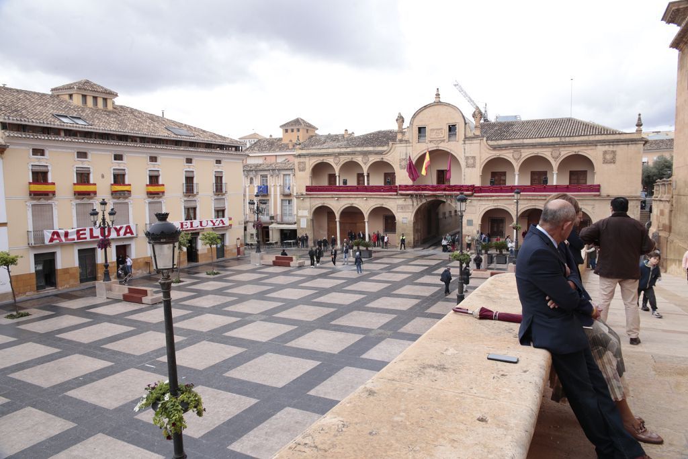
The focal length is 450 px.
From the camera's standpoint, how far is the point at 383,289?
64.5 feet

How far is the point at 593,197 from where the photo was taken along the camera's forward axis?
28.3 metres

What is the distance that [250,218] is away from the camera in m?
45.1

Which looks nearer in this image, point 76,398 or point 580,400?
point 580,400

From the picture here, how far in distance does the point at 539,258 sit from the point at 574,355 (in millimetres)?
752

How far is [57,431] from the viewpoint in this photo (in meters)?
8.31

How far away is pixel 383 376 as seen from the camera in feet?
11.4

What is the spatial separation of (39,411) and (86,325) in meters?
6.96

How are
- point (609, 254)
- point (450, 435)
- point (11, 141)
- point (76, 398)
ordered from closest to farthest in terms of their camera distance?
point (450, 435)
point (609, 254)
point (76, 398)
point (11, 141)

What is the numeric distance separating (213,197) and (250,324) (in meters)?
18.5

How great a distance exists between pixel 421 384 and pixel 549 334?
108cm

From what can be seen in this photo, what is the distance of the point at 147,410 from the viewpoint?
29.6ft

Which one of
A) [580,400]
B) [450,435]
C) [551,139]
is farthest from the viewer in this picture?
[551,139]

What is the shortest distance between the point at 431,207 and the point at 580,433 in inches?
1410

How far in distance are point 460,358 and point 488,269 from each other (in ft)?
68.9

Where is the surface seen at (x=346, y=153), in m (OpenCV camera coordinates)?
(0.19, -6.15, 36.28)

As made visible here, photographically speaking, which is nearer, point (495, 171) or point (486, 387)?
point (486, 387)

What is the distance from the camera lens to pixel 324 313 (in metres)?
15.8

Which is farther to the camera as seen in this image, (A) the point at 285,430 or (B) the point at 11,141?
(B) the point at 11,141

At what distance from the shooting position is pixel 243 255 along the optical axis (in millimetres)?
33719

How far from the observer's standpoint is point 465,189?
31656mm

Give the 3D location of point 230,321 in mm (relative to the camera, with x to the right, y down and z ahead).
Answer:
(-3863, 3141, 15289)

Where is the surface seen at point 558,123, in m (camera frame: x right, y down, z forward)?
(15.48, -7.66, 32.31)
